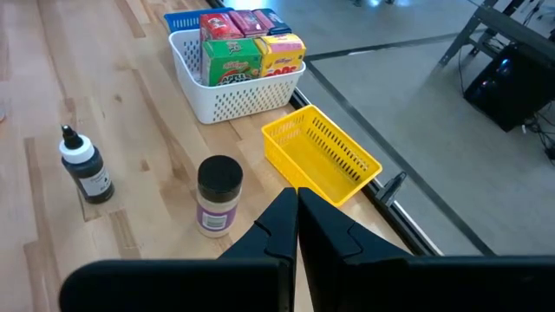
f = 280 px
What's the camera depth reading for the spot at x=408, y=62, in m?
2.51
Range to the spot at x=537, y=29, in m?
2.64
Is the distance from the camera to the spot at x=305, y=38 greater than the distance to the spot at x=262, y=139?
yes
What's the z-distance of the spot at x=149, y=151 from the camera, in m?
0.41
